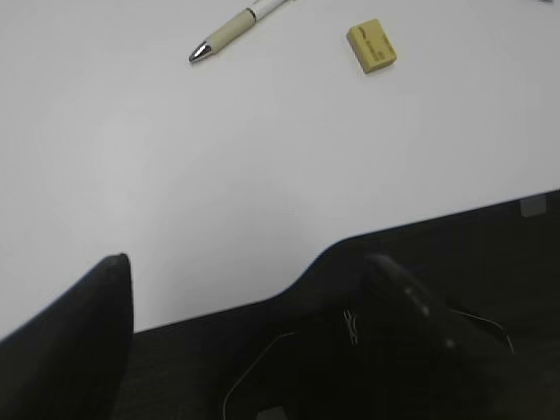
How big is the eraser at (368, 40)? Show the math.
True size ≈ 3.4 cm
Edge pixels: (360, 24), (383, 67)
Size in the image = √((383 - 360)² + (67 - 24)²) = 49 px
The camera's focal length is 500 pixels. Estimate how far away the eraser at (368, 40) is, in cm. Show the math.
Depth = focal length × true size / size in the image = 500 × 3.4 / 49 = 34.7 cm
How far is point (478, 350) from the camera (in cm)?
7.8
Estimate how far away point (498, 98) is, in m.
0.345
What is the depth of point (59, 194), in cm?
30.5
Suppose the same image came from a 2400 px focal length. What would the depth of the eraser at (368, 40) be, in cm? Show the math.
Depth = focal length × true size / size in the image = 2400 × 3.4 / 49 = 166.5 cm
